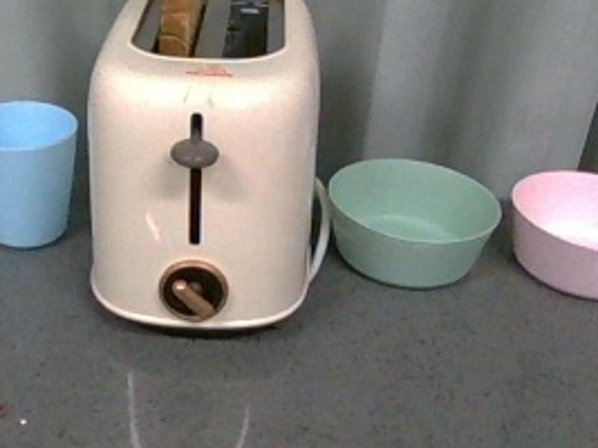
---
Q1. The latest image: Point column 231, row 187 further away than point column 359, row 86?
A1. No.

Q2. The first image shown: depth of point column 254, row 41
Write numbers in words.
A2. Five hundred forty-two millimetres.

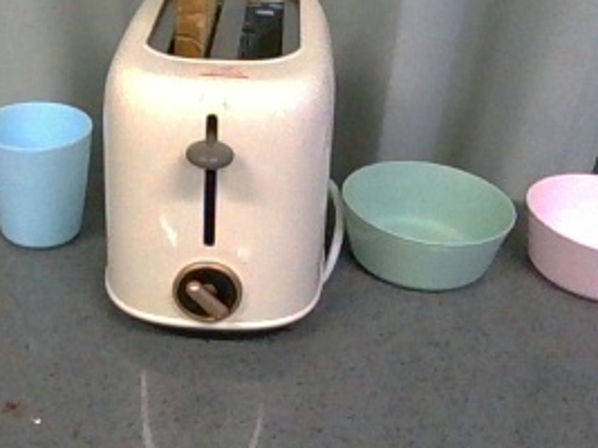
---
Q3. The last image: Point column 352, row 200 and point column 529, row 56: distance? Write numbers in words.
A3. One hundred seventy-seven millimetres.

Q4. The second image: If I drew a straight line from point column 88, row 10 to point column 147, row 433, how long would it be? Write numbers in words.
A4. Three hundred sixty-six millimetres.

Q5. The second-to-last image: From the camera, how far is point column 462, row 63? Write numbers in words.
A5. Seven hundred thirty-two millimetres.

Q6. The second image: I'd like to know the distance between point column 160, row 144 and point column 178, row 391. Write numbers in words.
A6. One hundred forty-three millimetres.

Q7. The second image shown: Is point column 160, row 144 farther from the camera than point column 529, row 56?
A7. No.

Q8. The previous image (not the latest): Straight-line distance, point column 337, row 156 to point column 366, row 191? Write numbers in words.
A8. Sixty-nine millimetres.

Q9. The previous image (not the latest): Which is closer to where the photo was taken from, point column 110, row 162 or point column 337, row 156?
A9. Point column 110, row 162.

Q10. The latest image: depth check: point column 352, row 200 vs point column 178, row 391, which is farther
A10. Point column 352, row 200.

